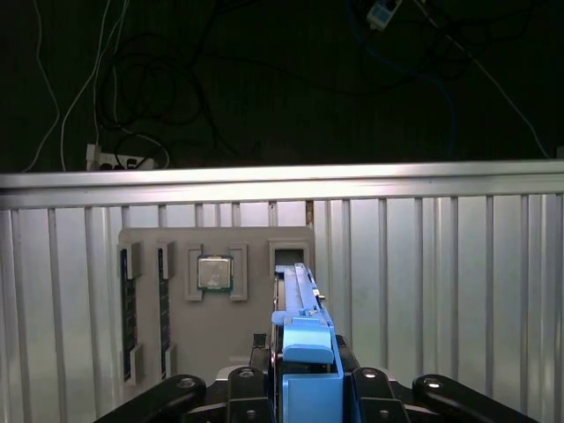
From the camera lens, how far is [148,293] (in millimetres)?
371

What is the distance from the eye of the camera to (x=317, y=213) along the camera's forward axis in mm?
380

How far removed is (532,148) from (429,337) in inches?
46.22

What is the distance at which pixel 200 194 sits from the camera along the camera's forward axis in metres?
0.377

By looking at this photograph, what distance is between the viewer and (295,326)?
131 millimetres

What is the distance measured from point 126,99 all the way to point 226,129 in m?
0.361

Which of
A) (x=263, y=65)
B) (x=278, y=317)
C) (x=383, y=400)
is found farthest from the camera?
(x=263, y=65)

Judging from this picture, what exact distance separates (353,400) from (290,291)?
0.086 metres

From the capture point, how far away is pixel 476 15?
1.192 meters

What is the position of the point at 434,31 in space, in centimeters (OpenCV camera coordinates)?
(52.6, -64.0, 119.3)

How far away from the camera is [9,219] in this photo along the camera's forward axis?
37.2 centimetres

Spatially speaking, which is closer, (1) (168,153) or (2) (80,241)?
(2) (80,241)

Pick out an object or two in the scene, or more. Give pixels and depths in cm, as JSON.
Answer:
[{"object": "disk", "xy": [300, 296], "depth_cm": 17.7}, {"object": "grey fixture", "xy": [176, 334], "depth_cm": 37.3}, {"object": "processor chip", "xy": [213, 274], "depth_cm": 35.9}]

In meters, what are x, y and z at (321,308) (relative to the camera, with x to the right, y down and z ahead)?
(0.018, 0.043, 0.163)

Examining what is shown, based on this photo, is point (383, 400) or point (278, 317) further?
point (278, 317)

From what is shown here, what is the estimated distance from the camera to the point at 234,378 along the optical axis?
105mm

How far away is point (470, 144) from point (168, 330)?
1.219 metres

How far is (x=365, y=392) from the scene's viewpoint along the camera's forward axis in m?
0.098
